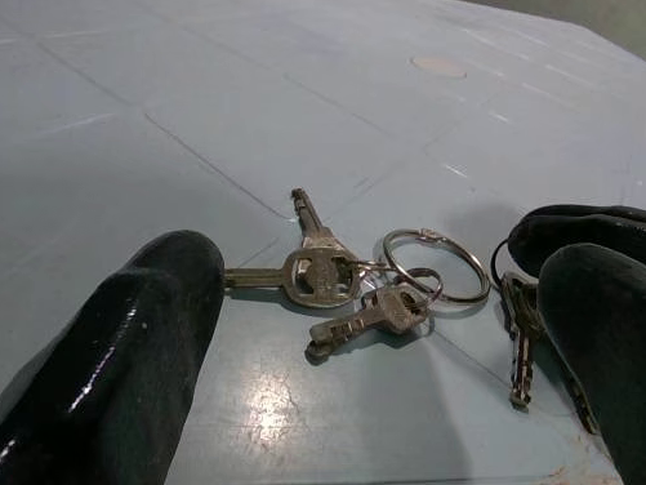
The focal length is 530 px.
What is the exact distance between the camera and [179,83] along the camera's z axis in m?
0.287

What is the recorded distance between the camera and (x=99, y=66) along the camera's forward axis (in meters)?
0.284

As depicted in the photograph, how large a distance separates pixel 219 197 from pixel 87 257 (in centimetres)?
5.6

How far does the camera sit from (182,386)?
0.083m

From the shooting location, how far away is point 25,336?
13.1 centimetres

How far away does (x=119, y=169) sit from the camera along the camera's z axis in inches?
7.96

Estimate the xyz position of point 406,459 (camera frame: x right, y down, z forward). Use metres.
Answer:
(0.020, 0.051, 0.124)

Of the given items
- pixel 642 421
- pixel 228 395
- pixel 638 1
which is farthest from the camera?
pixel 638 1

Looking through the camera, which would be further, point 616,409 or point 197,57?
point 197,57

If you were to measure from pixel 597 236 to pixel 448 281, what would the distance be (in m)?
0.051

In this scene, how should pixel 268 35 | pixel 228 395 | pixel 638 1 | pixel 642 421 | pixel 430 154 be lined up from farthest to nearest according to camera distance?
pixel 638 1 > pixel 268 35 > pixel 430 154 > pixel 228 395 > pixel 642 421

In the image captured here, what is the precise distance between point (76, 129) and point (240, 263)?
0.107 metres

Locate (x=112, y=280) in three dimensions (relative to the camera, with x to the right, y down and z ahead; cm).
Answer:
(-3.0, 0.5, 7.7)

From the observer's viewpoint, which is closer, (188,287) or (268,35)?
(188,287)

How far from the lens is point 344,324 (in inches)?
6.02

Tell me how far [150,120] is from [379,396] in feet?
0.559

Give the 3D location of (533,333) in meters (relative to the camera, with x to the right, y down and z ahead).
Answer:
(0.068, 0.030, 0.167)

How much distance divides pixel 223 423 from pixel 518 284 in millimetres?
116

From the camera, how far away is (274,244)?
0.181 metres

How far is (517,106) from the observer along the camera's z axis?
1.267 ft

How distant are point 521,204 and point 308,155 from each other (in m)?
0.106

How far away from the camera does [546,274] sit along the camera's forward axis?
9.9 centimetres

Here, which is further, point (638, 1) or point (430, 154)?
point (638, 1)
